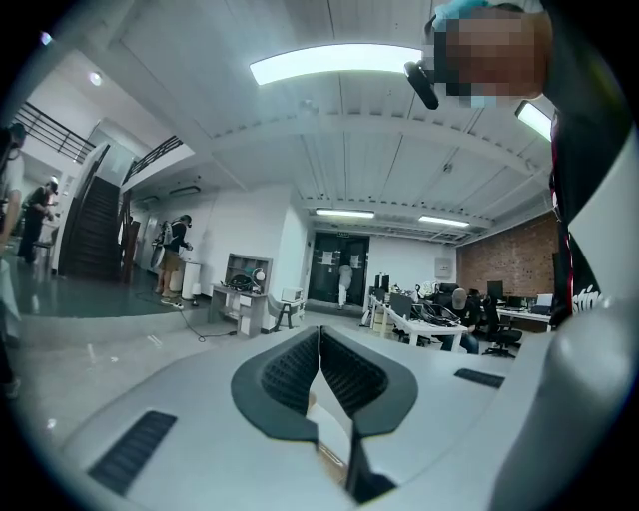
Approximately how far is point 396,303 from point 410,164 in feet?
7.40

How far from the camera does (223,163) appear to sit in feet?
7.44

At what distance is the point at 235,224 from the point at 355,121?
2958mm

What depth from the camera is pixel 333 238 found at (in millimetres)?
5607

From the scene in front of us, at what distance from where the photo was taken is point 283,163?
2522 millimetres

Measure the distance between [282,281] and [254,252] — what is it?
0.83 metres

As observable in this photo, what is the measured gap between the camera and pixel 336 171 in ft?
8.57

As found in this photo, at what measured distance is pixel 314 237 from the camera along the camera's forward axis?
5695 millimetres

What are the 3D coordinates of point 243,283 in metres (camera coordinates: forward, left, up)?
(2.425, 1.305, -0.502)

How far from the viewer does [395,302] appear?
2000 mm

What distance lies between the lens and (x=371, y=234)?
5184 mm

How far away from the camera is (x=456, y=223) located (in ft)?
9.28

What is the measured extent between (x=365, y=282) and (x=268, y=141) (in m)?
4.85

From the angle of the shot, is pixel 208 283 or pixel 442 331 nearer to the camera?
pixel 442 331

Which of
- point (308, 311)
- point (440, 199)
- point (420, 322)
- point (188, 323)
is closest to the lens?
point (420, 322)

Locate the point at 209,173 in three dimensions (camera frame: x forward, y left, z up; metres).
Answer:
(2.798, 2.535, 1.894)

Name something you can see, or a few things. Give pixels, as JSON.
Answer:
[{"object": "dark staircase", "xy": [92, 225]}, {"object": "brick wall", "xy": [504, 261]}]

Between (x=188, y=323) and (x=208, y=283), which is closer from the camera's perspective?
(x=188, y=323)
